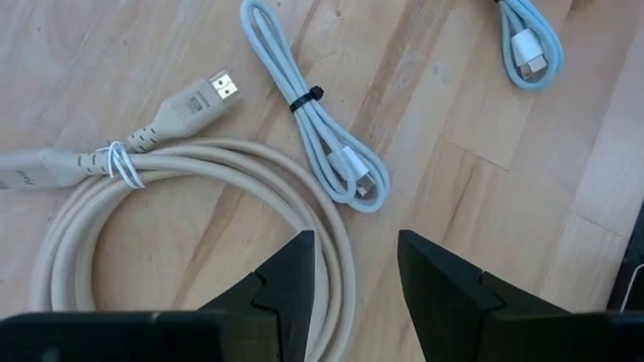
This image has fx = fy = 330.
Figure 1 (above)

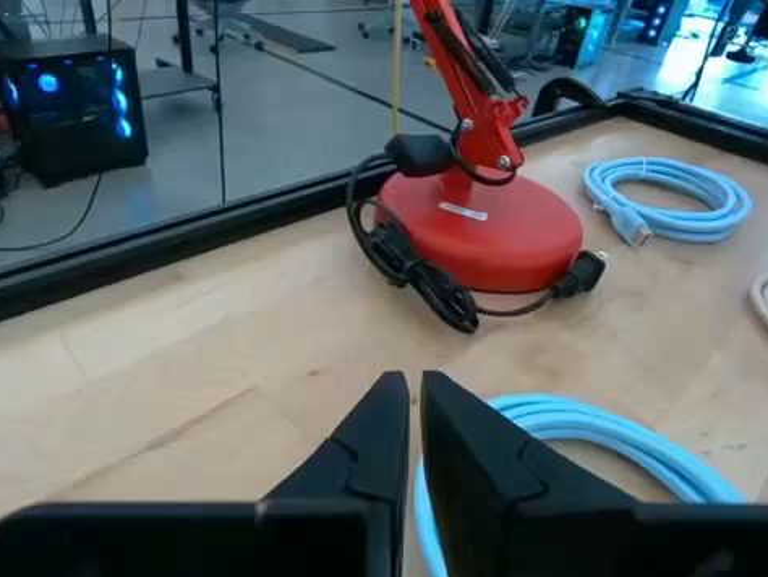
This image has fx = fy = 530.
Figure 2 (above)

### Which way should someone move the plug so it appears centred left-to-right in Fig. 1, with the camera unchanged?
right

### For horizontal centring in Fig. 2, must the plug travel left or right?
left

